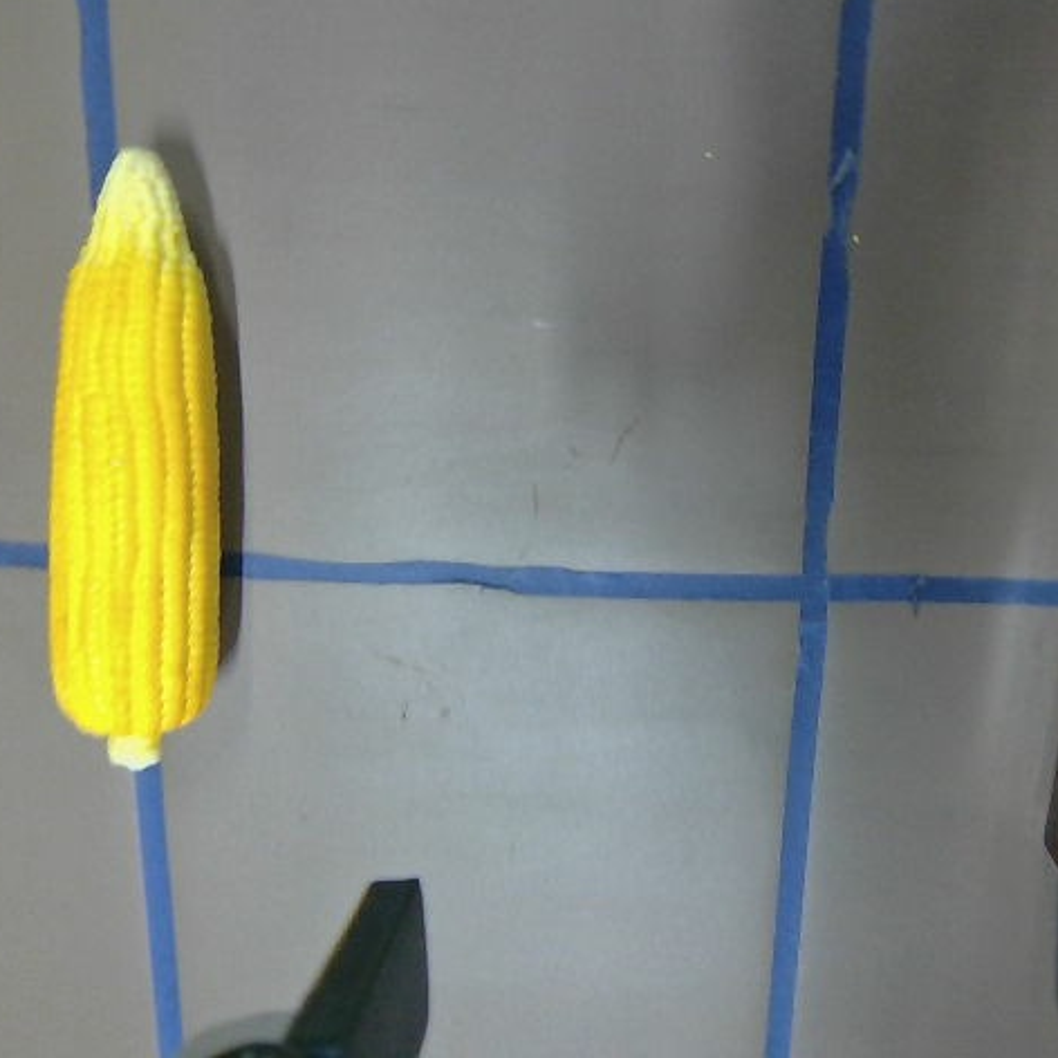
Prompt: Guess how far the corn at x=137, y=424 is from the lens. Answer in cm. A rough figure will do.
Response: The depth is 32cm.

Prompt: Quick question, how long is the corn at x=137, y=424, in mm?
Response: About 202mm.

